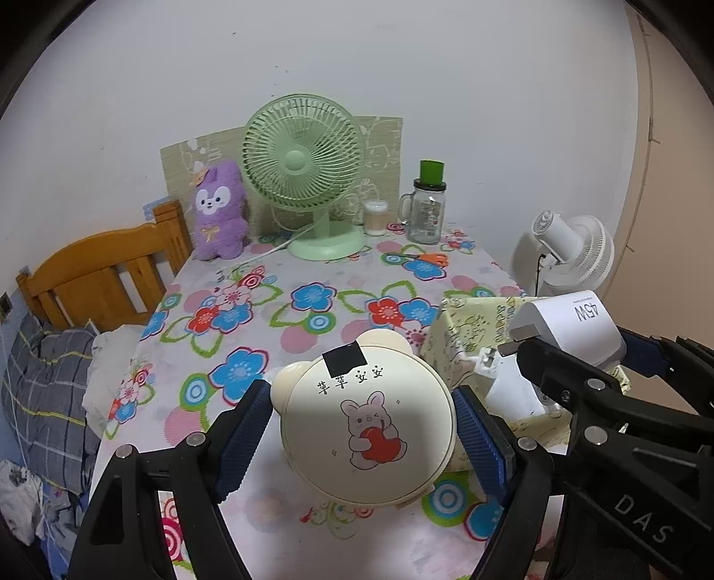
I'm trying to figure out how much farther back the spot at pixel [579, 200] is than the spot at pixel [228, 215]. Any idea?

About 193 millimeters

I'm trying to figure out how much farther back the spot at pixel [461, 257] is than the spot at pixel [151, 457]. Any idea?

About 492 millimeters

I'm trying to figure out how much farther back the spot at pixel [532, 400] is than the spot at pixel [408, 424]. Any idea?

About 171 millimeters

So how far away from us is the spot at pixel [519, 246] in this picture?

About 811 millimeters

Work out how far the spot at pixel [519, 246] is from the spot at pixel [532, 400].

About 716 millimeters

